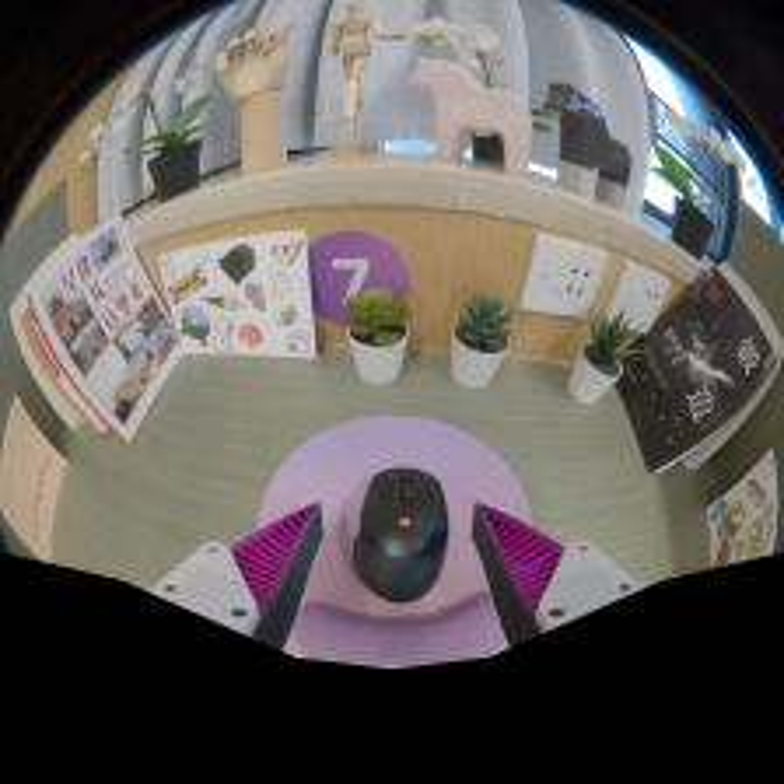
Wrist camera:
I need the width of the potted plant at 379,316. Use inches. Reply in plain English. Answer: The span of the potted plant at 379,316 from edge to edge is 2.2 in.
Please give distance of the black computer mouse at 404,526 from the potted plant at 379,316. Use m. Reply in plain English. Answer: The distance from the black computer mouse at 404,526 to the potted plant at 379,316 is 0.185 m.
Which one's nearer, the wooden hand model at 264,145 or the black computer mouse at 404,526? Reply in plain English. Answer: Between the wooden hand model at 264,145 and the black computer mouse at 404,526, the one that comes first in depth is the black computer mouse.
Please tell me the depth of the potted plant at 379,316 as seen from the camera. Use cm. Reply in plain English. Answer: The potted plant at 379,316 is at a depth of 28.1 cm.
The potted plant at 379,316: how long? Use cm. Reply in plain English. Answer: The maximum extent of the potted plant at 379,316 is roughly 9.9 cm.
